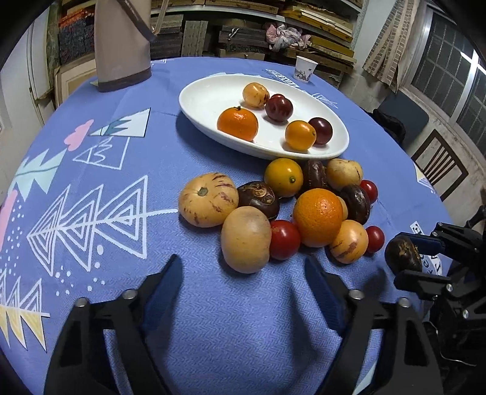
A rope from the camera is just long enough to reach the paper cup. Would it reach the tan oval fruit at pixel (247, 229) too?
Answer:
Yes.
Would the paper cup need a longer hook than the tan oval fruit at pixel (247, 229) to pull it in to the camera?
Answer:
Yes.
